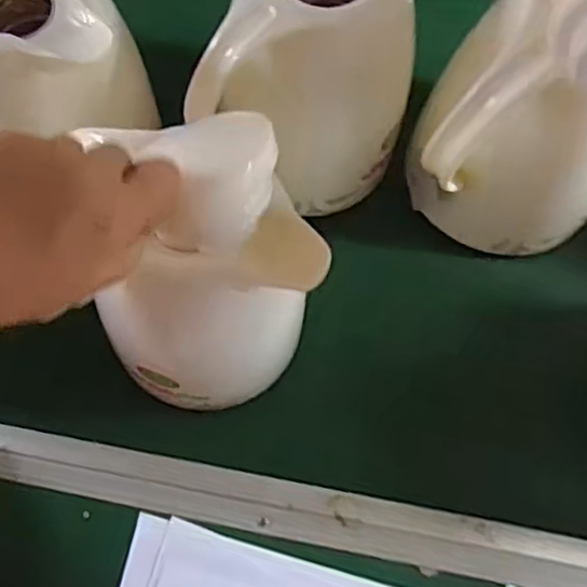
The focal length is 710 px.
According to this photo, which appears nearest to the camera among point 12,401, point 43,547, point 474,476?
point 12,401

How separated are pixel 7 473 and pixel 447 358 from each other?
0.373m

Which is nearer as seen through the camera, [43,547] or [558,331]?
[43,547]

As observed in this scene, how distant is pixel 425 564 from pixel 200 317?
0.262 meters

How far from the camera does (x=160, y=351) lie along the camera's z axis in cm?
48.6

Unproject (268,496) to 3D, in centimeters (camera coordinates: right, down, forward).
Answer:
(-2.2, 15.2, 56.3)

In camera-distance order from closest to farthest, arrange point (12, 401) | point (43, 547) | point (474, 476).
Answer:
point (12, 401)
point (43, 547)
point (474, 476)

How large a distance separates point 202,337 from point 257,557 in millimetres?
189

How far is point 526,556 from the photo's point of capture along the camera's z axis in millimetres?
573

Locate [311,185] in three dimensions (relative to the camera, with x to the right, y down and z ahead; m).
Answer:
(0.014, -0.090, 0.586)

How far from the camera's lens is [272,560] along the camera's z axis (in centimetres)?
55.8

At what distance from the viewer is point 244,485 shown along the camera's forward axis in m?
0.567

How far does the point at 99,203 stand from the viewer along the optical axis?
0.279 metres

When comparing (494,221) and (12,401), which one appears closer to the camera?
(12,401)

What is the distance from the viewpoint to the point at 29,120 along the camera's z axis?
46.9 cm

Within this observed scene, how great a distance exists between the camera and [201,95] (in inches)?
18.28

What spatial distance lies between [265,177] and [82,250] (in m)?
0.112

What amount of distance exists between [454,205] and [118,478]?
0.349 m

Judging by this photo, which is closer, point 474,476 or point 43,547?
point 43,547

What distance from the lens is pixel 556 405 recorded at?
62.4 centimetres

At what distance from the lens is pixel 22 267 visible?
0.896 ft

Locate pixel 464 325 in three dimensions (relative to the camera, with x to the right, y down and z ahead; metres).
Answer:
(0.142, 0.024, 0.640)
